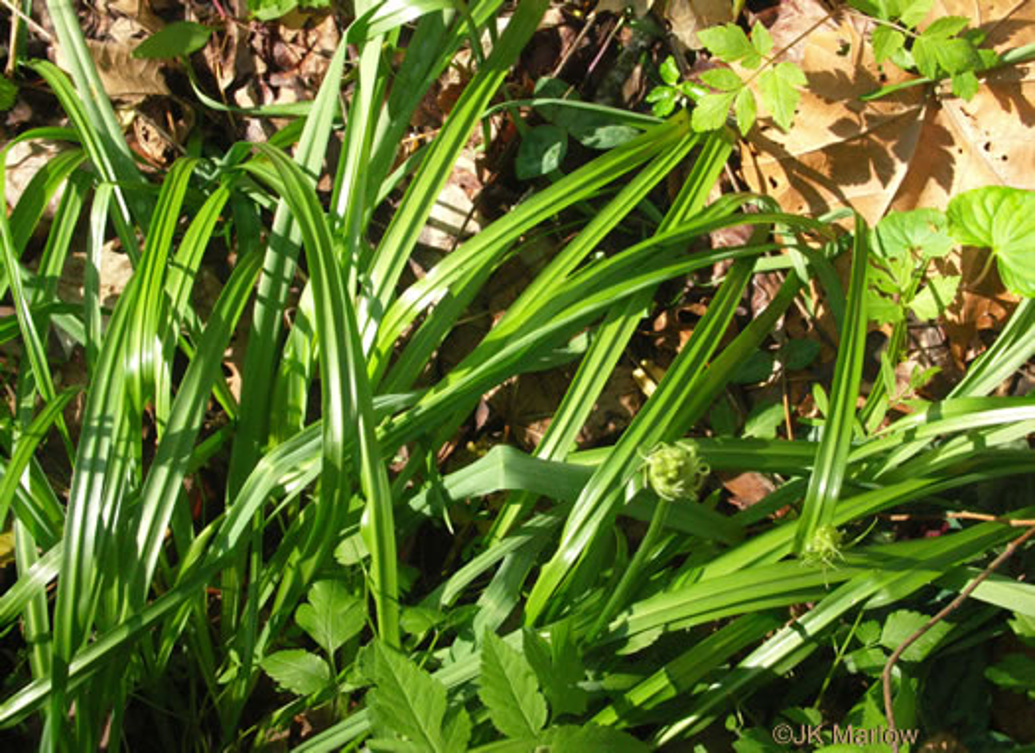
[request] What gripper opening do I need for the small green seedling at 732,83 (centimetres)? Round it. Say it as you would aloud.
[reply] Six centimetres.
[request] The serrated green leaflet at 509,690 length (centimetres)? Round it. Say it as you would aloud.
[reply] Four centimetres.
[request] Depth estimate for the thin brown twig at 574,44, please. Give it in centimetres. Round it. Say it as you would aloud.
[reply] Sixty-three centimetres.
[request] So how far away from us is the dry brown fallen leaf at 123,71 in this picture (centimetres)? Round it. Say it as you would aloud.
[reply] Sixty-three centimetres.
